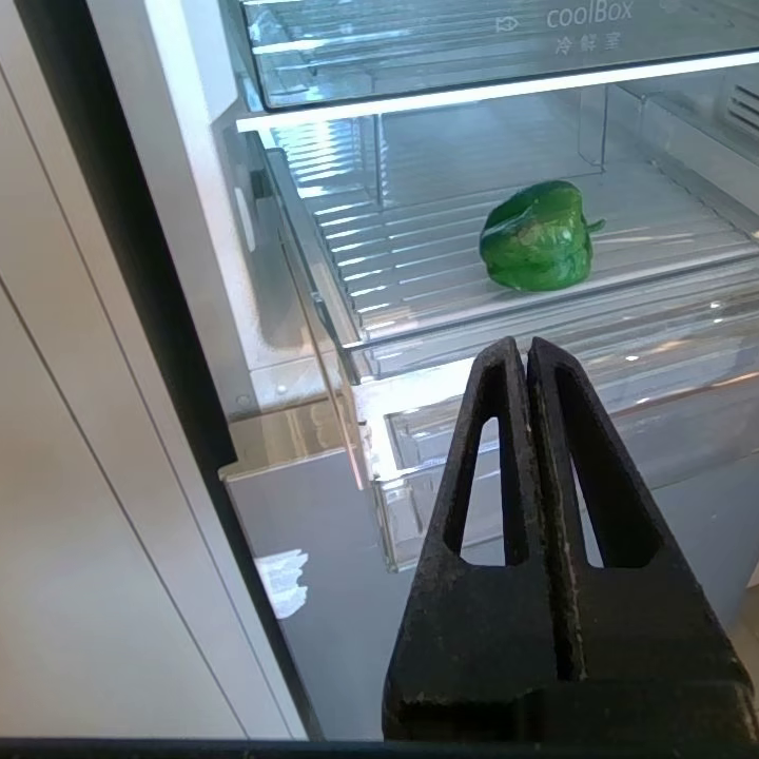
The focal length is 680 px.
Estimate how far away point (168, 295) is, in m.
0.48
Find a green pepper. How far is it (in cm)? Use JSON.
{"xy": [537, 230], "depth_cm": 50.0}
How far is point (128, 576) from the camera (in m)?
0.60
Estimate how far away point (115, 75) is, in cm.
36.2
